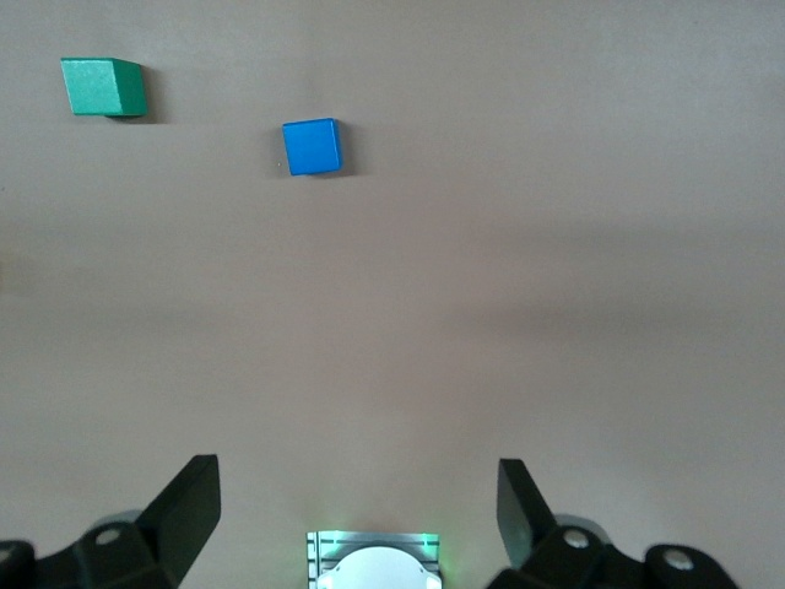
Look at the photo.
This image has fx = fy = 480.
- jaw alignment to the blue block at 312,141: left by 65 mm / up by 172 mm
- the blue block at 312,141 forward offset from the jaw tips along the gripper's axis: 306 mm
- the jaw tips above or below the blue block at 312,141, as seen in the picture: below
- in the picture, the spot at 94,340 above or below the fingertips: above
